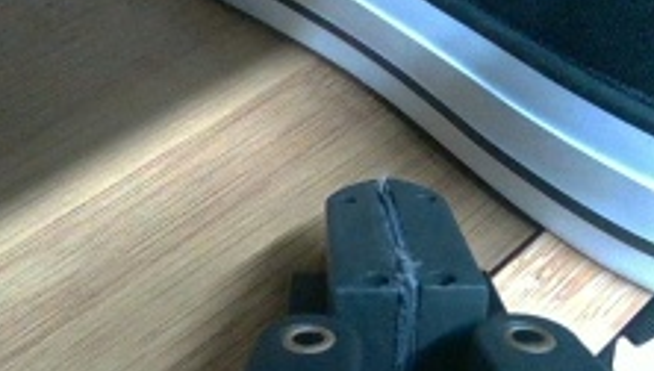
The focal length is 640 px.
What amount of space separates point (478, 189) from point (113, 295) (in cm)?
7.0

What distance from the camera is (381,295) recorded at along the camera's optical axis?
75 millimetres

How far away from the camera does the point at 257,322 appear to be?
0.351 feet

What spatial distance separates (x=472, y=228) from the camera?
0.386 feet

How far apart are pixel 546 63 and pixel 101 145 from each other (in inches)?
3.37

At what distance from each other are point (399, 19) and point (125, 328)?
7.4 cm

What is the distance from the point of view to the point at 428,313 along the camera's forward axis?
75 millimetres

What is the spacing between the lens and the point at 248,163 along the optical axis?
12.7cm

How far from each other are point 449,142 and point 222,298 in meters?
0.053

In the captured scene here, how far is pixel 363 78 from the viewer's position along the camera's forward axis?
135 mm

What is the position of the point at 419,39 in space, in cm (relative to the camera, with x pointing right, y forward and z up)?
(1.7, 11.9, 2.7)

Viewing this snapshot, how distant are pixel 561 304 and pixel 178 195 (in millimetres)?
72

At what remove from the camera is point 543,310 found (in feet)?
0.345

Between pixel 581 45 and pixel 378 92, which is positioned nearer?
pixel 581 45

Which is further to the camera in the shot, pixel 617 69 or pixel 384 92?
pixel 384 92

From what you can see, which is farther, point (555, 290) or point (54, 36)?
point (54, 36)

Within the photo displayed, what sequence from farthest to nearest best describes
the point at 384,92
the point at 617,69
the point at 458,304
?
1. the point at 384,92
2. the point at 617,69
3. the point at 458,304

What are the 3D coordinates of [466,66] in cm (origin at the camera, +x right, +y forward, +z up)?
(2.5, 11.5, 2.1)

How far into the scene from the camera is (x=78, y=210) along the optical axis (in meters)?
0.120

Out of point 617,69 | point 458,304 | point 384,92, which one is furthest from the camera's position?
point 384,92

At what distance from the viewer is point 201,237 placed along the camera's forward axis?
0.117m

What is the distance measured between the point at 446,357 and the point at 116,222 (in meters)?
0.070

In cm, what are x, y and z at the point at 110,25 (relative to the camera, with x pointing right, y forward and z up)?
(-5.0, 15.0, 3.7)
